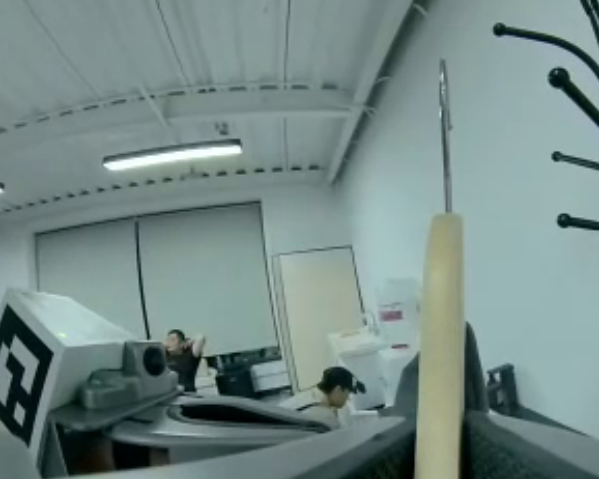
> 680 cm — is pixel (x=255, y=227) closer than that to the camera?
yes
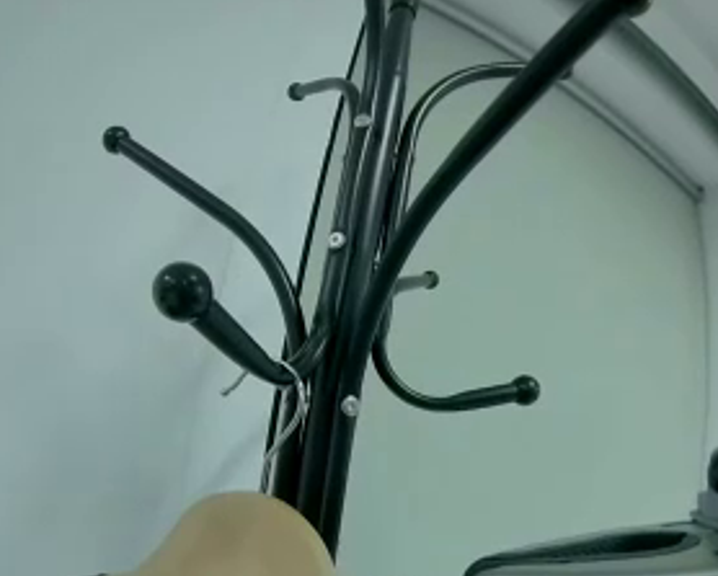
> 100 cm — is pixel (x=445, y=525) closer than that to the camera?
yes
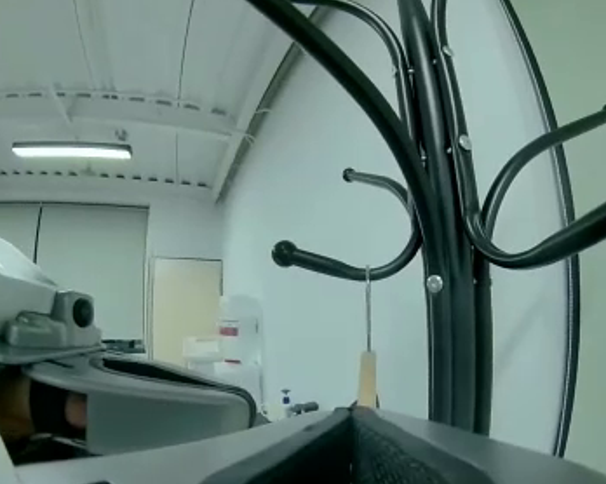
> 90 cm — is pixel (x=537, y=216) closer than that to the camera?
yes
